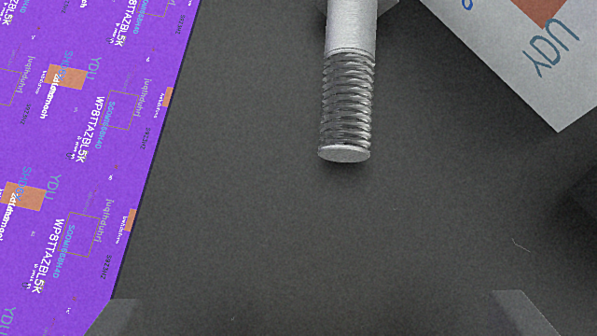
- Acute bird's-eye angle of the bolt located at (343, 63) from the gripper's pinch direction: 84 deg
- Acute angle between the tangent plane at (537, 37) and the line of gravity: 0 deg
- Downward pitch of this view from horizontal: 75 deg
